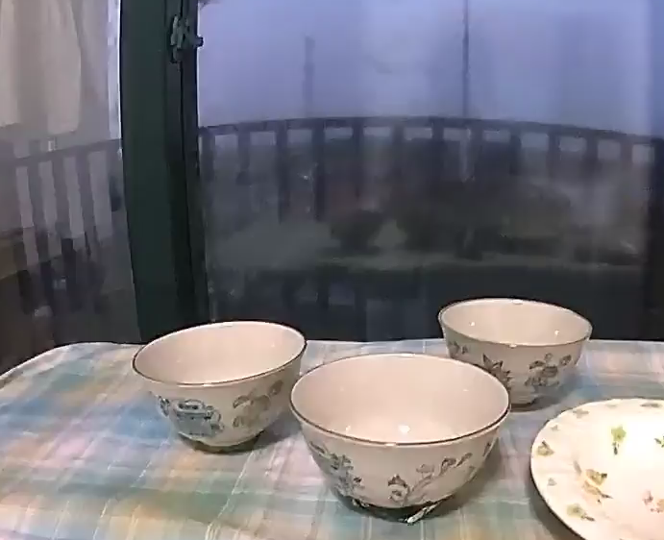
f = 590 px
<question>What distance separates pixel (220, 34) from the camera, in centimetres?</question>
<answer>Around 74.8cm</answer>
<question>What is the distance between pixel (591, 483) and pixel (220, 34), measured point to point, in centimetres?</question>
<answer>Around 69.5cm</answer>
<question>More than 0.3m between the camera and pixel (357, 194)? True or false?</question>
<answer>True</answer>
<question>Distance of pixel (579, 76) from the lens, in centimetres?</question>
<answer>Around 69.3cm</answer>
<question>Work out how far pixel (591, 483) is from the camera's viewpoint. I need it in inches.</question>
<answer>Around 12.6in</answer>
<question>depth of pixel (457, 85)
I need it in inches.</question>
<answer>Around 28.4in</answer>
